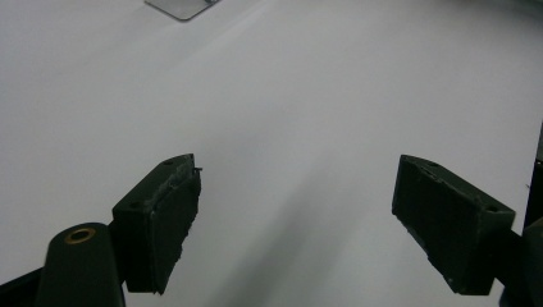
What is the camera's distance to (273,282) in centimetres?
15.4

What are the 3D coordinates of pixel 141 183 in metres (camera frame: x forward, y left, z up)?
(0.079, 0.037, -0.009)

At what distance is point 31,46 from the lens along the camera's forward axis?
0.233m

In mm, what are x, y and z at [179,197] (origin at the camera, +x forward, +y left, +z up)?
(84, 28, -13)

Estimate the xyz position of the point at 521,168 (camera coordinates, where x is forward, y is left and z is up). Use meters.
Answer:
(0.209, -0.189, -0.011)

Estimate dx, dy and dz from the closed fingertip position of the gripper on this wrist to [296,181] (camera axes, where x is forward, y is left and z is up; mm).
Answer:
(75, -7, -11)

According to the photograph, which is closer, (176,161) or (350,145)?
(176,161)

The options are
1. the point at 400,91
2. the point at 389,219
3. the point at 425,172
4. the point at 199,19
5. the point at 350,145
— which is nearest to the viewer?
the point at 425,172

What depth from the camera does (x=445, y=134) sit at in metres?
0.219

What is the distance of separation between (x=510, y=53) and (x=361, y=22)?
0.153 metres

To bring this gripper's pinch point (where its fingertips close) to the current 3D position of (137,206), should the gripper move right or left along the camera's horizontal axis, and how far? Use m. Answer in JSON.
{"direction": "left", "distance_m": 0.043}

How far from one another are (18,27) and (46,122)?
0.119 metres

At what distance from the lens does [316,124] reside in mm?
214

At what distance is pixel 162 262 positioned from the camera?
7.3cm

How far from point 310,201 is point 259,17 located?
197 mm

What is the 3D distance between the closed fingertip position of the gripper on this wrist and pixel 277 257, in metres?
0.072

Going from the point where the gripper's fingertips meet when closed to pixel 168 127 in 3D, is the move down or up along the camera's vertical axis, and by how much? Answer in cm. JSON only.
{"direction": "up", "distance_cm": 2.7}

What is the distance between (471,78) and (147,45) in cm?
29.7

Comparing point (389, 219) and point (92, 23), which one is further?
point (92, 23)

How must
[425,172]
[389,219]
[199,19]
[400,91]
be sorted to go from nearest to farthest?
[425,172] < [389,219] < [400,91] < [199,19]

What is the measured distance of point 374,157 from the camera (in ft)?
0.665

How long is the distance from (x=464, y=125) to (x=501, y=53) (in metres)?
0.122

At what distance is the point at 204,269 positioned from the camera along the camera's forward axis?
155 mm

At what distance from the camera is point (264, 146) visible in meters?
0.201

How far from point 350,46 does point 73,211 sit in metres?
0.258

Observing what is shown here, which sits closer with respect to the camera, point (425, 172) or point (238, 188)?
point (425, 172)

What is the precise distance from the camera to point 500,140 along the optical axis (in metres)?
0.221
